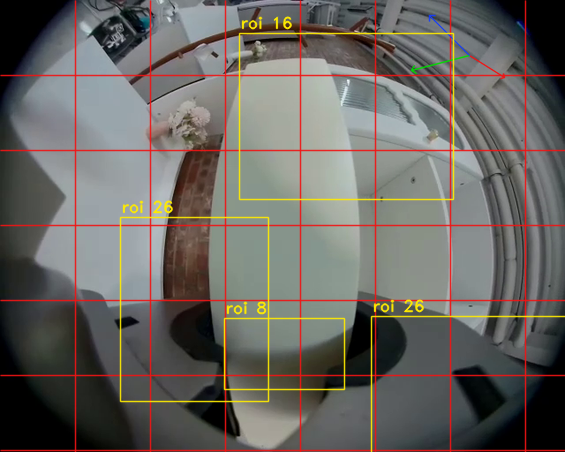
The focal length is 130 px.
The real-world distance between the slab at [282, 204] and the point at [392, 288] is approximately 15.9 in.
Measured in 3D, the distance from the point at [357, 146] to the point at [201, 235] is 22.5 in.
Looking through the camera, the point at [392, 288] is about 10.9 in away.
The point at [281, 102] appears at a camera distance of 2.5 in.
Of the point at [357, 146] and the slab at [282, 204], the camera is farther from the point at [357, 146].
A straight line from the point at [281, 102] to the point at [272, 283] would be 3.9 in long.
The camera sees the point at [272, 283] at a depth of 2.2 in.
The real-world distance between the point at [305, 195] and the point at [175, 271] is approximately 25.1 in.
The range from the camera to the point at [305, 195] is 2.3 in.
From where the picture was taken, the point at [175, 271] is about 17.6 in away.
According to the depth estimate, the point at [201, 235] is 19.1 in from the camera.
